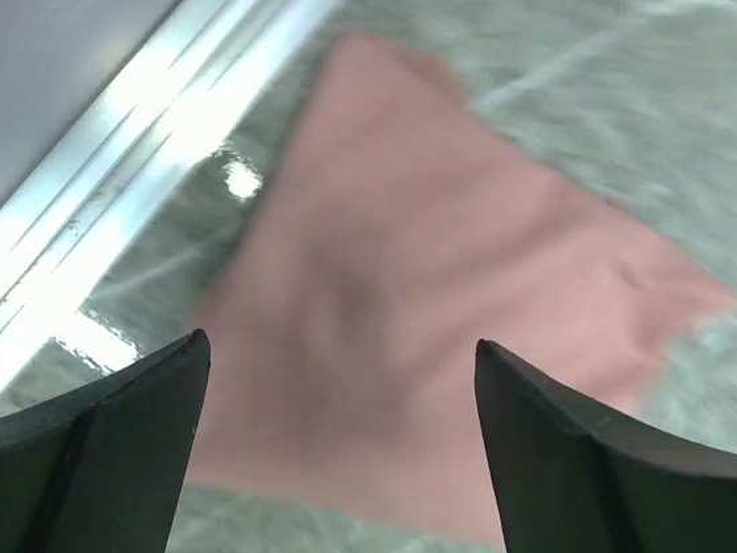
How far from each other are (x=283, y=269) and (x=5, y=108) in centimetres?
12.6

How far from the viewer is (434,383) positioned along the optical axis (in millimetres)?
283

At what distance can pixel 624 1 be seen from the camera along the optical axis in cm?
28.1

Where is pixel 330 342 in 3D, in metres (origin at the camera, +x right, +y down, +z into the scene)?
(-0.019, 0.034, 0.264)

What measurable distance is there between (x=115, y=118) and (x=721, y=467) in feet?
0.766

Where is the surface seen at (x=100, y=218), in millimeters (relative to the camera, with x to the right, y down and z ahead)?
(-116, -25, 222)

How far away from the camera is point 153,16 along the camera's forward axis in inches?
8.55

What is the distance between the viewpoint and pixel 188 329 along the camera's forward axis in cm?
24.2

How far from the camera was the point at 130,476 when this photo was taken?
0.325ft

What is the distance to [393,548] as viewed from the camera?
0.989ft

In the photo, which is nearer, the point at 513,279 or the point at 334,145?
the point at 334,145

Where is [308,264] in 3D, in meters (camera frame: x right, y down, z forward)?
(-0.029, -0.006, 0.253)

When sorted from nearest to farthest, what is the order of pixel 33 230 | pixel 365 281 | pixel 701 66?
pixel 33 230 < pixel 365 281 < pixel 701 66

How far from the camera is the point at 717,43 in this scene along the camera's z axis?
305 mm

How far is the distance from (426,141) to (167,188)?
12.5 centimetres

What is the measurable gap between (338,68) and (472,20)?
7.3 centimetres

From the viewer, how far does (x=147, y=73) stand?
217 mm

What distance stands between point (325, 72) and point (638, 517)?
0.223 m

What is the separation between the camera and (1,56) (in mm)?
172

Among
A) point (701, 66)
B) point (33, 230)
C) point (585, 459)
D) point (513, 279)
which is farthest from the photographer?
point (701, 66)

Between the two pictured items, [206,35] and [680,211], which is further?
[680,211]

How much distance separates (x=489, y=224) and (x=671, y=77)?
141 millimetres

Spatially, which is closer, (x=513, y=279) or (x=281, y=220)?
(x=281, y=220)
